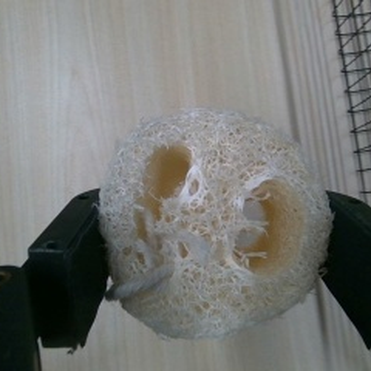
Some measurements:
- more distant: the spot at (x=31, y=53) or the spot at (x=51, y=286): The spot at (x=31, y=53).
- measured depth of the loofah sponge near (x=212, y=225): 7.1 cm.
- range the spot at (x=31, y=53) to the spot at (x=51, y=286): 21.1 cm.
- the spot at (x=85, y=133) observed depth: 22.2 cm.
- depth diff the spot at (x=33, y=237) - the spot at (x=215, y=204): 14.6 cm.
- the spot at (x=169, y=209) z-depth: 7.2 cm.
